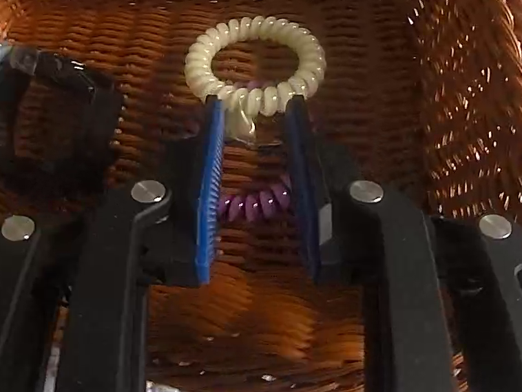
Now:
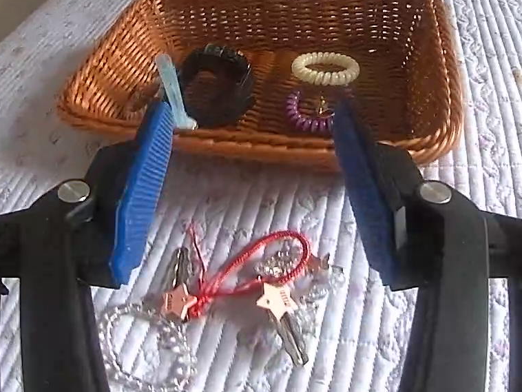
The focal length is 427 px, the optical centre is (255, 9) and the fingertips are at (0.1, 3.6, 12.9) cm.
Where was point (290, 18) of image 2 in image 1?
out of view
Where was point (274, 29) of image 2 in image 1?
out of view
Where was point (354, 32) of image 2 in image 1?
out of view
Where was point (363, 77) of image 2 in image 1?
[335, 75]
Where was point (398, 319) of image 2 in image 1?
out of view
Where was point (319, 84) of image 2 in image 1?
[241, 115]
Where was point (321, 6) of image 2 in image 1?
out of view
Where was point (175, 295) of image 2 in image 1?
out of view
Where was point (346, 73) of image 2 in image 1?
[298, 83]
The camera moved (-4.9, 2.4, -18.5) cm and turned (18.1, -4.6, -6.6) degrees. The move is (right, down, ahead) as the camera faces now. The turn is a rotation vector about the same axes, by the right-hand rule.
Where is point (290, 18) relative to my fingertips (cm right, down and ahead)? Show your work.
In image 1: out of view, so can't triangulate
Estimated depth: about 38.8 cm
Right of the camera = (x - centre x) * depth / focal length = (290 - 255) * 38.8 / 427 = 3.2 cm
Down from the camera = (y - centre y) * depth / focal length = (18 - 9) * 38.8 / 427 = 0.8 cm
From the fingertips = (right, down, depth) - fingertips = (3.2, 0.8, 38.8) - (0.1, 3.6, 12.9) = (3.1, -2.8, 25.9) cm
Between the fingers? no
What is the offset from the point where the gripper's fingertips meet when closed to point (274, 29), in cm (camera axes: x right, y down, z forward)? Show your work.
In image 1: out of view, so can't triangulate
Estimated depth: about 39.4 cm
Right of the camera = (x - centre x) * depth / focal length = (274 - 255) * 39.4 / 427 = 1.8 cm
Down from the camera = (y - centre y) * depth / focal length = (29 - 9) * 39.4 / 427 = 1.8 cm
From the fingertips = (right, down, depth) - fingertips = (1.8, 1.8, 39.4) - (0.1, 3.6, 12.9) = (1.7, -1.8, 26.5) cm
Between the fingers? no
